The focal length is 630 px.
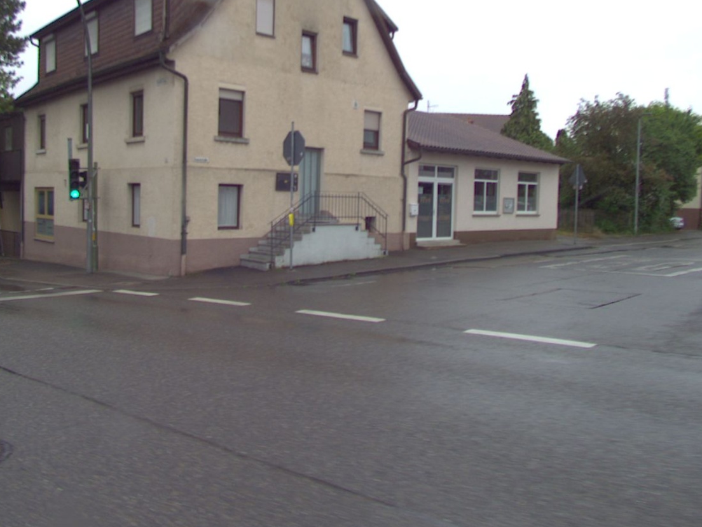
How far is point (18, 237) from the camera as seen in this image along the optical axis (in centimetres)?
2658

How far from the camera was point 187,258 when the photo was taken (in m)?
16.0

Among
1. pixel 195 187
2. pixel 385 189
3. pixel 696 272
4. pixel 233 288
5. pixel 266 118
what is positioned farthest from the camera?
pixel 385 189

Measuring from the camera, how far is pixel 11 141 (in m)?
24.7

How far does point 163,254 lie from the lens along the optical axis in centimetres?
1605

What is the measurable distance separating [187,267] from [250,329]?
2.56 meters

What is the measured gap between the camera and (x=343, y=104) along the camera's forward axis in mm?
19538

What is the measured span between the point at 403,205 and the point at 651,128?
75.3ft

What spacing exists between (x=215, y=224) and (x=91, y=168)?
166 inches

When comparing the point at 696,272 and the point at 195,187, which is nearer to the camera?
the point at 195,187

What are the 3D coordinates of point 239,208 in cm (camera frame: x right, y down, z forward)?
(-307, -147, 1717)

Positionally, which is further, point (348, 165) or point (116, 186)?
point (348, 165)

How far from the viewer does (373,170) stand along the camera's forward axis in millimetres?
20762

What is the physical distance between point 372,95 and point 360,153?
6.37 feet

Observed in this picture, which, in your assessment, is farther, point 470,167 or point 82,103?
point 470,167

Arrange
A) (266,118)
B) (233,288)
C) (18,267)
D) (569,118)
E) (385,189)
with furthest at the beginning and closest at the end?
(569,118) → (18,267) → (385,189) → (266,118) → (233,288)

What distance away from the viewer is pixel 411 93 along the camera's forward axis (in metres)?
21.6

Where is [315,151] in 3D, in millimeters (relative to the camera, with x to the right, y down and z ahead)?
(-1102, -3275, 19054)

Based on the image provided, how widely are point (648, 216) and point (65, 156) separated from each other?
29681mm

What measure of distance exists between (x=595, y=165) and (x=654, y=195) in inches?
149

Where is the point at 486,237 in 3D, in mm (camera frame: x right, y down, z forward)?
(5214, -1016, 25585)

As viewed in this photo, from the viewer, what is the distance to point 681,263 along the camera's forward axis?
21.0 m

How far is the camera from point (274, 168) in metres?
17.8
